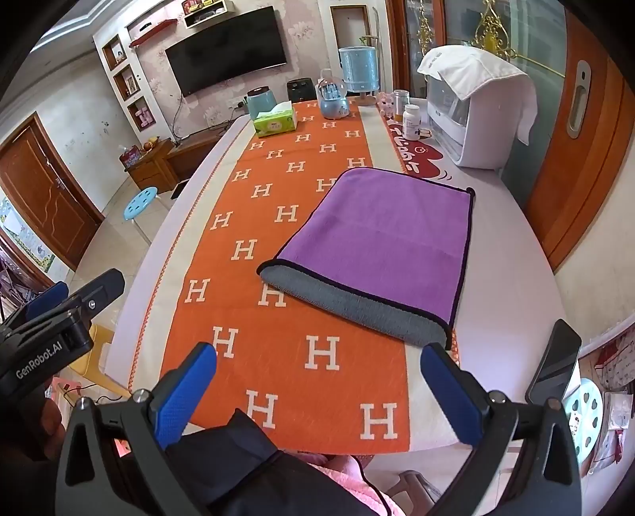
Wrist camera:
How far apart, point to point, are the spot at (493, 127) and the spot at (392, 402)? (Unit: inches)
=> 21.9 inches
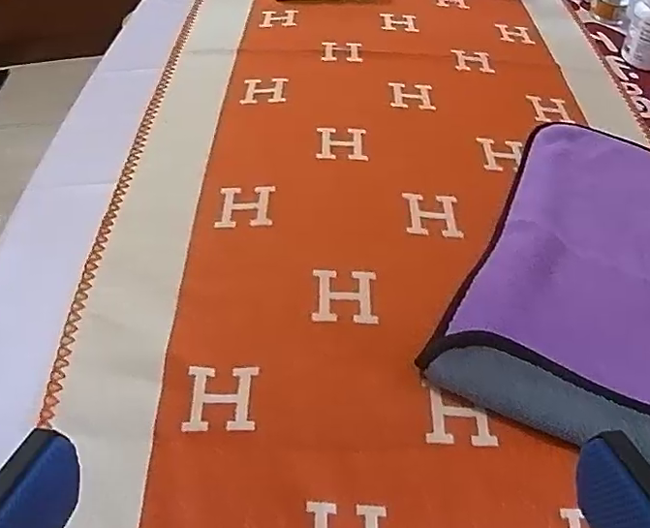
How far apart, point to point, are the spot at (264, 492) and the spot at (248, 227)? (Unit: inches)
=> 8.7 inches
